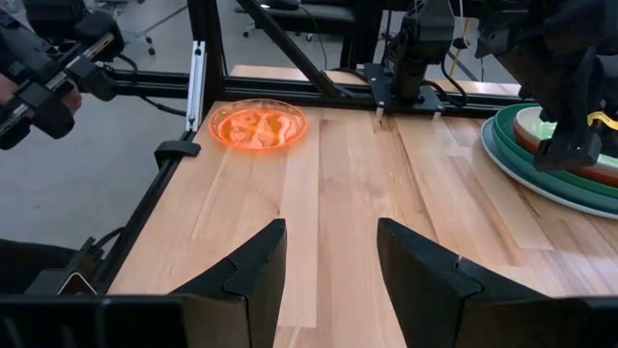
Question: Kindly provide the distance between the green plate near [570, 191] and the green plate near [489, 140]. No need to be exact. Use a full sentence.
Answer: The green plate near [489, 140] lies at a distance from the green plate near [570, 191] of about 13 cm.

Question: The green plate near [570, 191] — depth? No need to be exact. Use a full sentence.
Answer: The z-distance from the camera to the green plate near [570, 191] is 39 cm.

